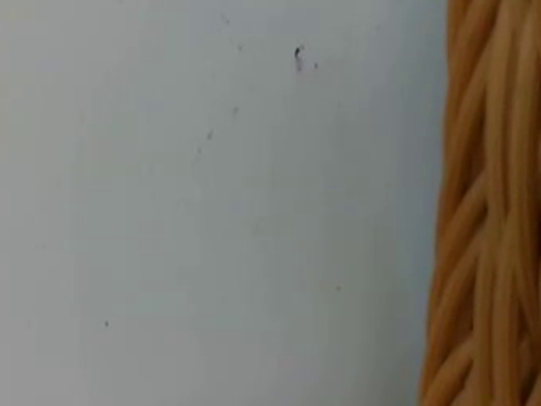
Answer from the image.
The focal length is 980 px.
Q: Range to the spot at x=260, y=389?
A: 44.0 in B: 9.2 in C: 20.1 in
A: B: 9.2 in
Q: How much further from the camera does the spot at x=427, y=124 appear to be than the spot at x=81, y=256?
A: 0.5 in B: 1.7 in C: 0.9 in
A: B: 1.7 in
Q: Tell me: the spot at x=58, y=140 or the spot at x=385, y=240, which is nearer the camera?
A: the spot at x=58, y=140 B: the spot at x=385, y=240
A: A: the spot at x=58, y=140
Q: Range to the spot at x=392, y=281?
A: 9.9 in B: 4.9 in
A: A: 9.9 in
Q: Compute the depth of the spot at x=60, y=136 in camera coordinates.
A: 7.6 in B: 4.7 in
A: A: 7.6 in
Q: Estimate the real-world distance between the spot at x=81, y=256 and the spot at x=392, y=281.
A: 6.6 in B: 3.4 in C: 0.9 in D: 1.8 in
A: B: 3.4 in
